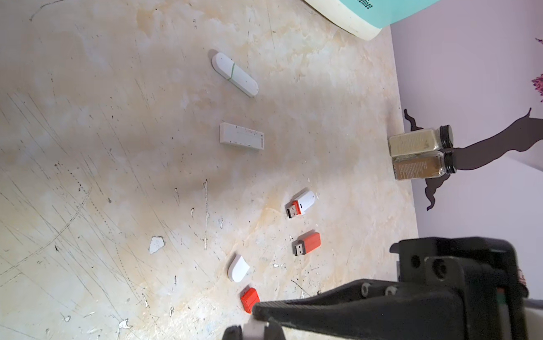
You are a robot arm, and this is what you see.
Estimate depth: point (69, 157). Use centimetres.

16.9 cm

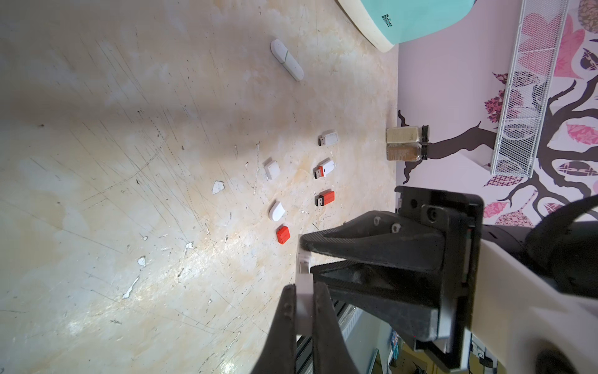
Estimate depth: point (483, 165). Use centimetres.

64.8 cm

